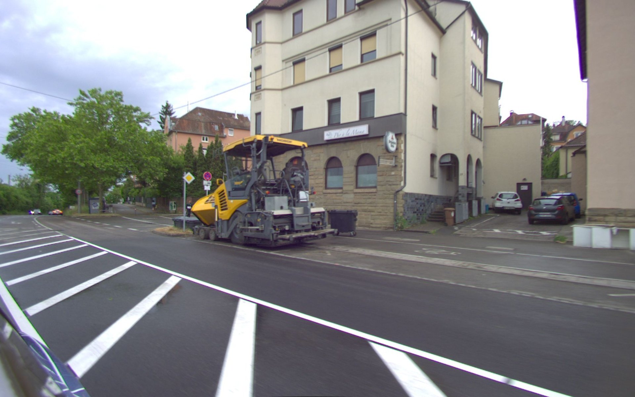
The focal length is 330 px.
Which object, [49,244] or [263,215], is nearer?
[263,215]

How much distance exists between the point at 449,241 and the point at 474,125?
13.3m

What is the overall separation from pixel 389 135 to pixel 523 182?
16813 mm

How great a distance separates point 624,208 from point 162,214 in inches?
1526

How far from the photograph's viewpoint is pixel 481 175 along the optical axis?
24136 millimetres

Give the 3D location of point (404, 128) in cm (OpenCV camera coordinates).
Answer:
(476, -349, 1712)

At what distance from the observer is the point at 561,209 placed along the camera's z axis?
53.4ft

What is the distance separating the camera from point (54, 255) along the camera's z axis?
9420 mm

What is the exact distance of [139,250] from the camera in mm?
10459

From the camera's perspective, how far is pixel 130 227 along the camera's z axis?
2119 cm

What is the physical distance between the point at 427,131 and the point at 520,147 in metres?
12.1

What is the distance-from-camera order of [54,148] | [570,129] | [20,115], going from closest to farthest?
[54,148], [20,115], [570,129]

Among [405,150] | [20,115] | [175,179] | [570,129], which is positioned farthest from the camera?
[570,129]

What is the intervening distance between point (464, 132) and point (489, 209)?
659 centimetres

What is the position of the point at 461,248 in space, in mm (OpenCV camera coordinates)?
(4946, 1660, 10947)

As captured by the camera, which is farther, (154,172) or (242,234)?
(154,172)

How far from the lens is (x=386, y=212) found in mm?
17595

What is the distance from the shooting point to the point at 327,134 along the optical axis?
778 inches

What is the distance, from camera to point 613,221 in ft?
38.7

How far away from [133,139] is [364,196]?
84.2 ft

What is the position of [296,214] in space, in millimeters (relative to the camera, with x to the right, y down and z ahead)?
(-560, 577, 11331)

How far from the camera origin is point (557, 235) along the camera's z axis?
13.7 meters

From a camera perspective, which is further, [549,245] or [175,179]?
[175,179]
